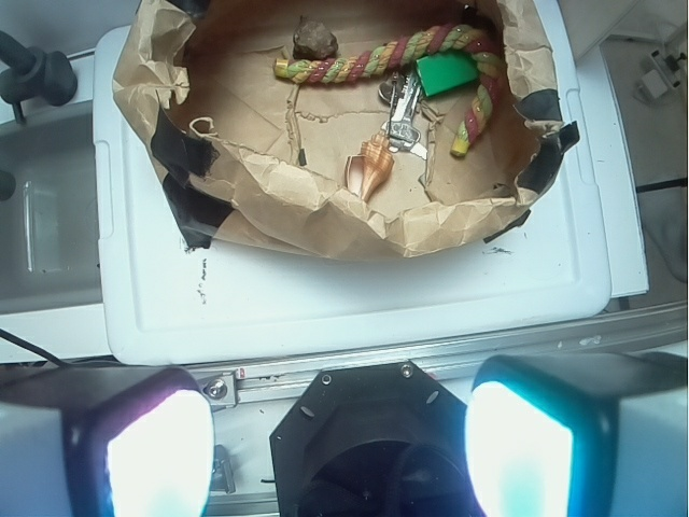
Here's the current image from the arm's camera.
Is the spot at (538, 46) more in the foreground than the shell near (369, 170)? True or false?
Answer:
true
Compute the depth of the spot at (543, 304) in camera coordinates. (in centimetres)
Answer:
28.3 cm
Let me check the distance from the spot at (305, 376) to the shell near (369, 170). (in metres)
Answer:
0.171 m
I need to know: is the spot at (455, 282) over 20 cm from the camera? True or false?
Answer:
true
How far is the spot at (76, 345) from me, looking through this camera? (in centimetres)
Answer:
30.2 cm
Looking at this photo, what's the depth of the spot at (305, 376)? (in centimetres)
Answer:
28.9 cm
